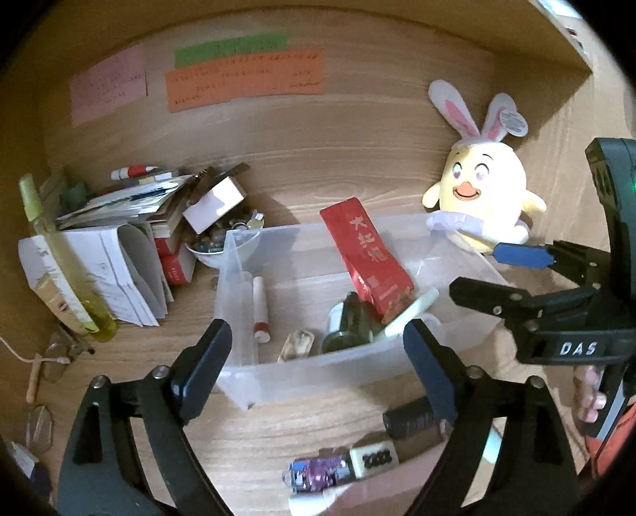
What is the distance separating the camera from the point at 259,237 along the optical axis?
25.8 centimetres

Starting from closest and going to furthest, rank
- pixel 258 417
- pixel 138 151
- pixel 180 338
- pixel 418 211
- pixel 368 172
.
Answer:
pixel 258 417 → pixel 180 338 → pixel 138 151 → pixel 368 172 → pixel 418 211

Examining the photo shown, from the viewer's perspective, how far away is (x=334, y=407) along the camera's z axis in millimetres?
180

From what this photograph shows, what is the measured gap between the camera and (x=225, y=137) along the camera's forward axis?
0.29 m

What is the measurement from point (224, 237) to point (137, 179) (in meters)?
0.16

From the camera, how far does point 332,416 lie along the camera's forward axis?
0.17 metres

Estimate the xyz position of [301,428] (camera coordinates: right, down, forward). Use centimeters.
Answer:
(-1.3, 14.1, 16.4)

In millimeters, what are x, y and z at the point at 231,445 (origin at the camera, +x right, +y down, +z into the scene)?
(-71, 156, 146)

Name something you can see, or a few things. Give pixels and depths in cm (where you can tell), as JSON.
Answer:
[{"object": "dark green glass spray bottle", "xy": [346, 326]}, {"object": "wood-grain table", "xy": [302, 421], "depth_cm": 16.9}, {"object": "black cylinder", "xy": [410, 417], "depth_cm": 14.5}, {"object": "purple glittery tube", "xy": [318, 472]}]

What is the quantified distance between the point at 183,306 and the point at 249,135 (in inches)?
9.45

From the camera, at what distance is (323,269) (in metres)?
0.30

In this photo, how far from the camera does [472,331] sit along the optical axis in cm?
17.8

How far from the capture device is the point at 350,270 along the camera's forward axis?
0.25 metres

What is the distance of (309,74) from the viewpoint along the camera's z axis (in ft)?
0.85

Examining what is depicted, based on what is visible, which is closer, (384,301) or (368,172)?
(384,301)

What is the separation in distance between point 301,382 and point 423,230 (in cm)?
24.3

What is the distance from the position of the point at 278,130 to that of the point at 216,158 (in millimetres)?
94

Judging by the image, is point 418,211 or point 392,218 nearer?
point 392,218
